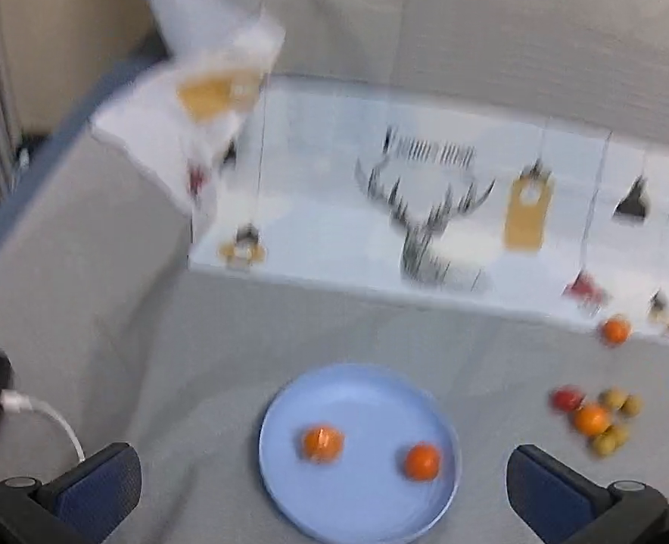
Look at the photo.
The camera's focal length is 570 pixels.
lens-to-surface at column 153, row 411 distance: 52.4 cm
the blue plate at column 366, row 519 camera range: 48.4 cm
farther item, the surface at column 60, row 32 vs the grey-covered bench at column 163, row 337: the surface at column 60, row 32
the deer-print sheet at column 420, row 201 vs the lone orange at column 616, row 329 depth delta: 10.5 cm
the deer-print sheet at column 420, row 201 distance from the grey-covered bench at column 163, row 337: 39.8 cm
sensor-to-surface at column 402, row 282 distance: 71.6 cm
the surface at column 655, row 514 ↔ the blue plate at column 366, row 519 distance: 44.7 cm
